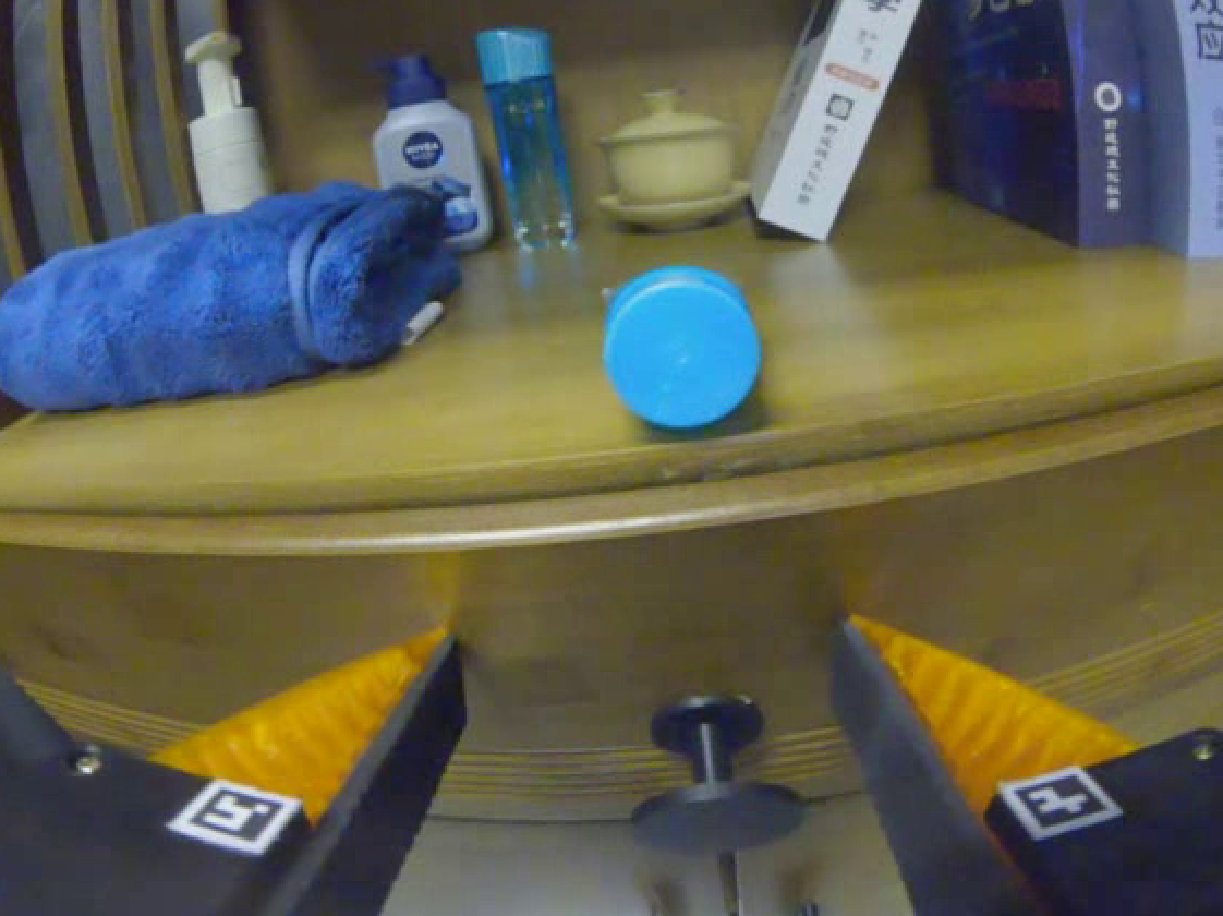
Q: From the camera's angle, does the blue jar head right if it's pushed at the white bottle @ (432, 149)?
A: no
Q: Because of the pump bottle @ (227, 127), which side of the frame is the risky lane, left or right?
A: left
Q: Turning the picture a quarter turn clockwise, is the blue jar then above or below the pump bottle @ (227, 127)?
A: below
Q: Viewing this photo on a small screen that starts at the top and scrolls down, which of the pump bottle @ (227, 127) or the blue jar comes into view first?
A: the pump bottle
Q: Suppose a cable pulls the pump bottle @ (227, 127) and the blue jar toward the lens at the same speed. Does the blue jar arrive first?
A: yes
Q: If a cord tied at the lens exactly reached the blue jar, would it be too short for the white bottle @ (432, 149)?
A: yes
